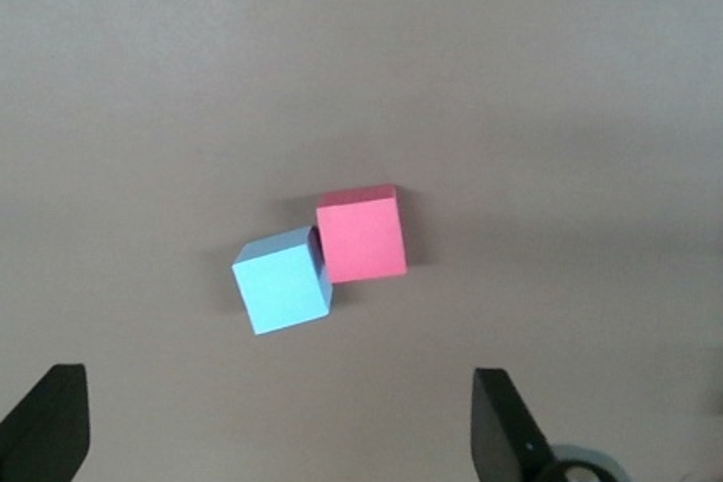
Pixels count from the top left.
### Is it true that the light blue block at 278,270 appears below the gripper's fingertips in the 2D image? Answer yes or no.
No.

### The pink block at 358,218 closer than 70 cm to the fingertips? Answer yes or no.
yes

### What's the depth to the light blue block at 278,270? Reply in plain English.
The light blue block at 278,270 sits 49.8 cm from the camera.

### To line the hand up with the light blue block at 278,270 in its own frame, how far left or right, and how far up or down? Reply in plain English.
In gripper coordinates, pointing the fingers straight at the light blue block at 278,270 calls for a shift of 2.2 cm left and 5.2 cm down.

